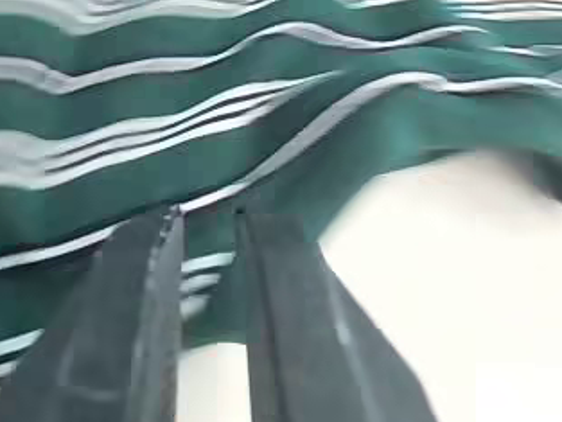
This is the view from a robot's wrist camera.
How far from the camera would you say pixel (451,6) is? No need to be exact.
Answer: Roughly 19 centimeters.
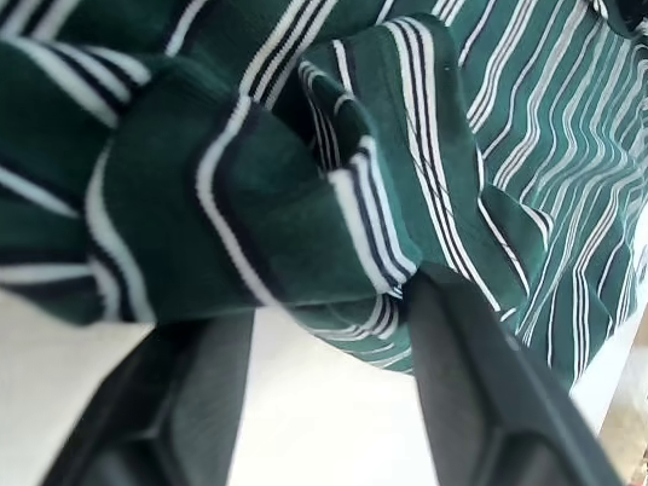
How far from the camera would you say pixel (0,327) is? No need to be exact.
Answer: Roughly 8 centimeters.
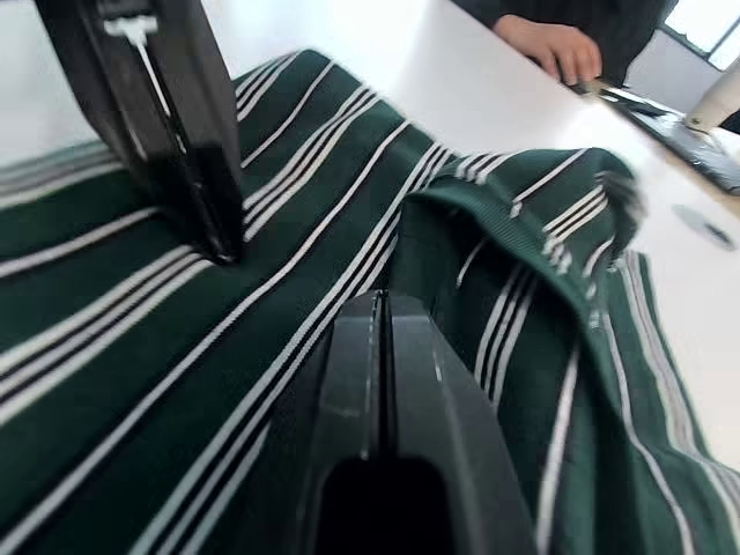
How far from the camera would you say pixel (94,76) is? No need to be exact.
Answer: Roughly 8 centimeters.
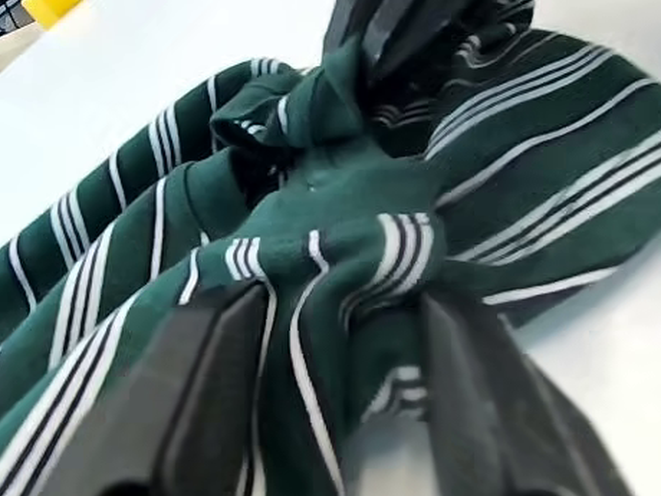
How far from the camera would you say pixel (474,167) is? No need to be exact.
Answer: Roughly 12 centimeters.
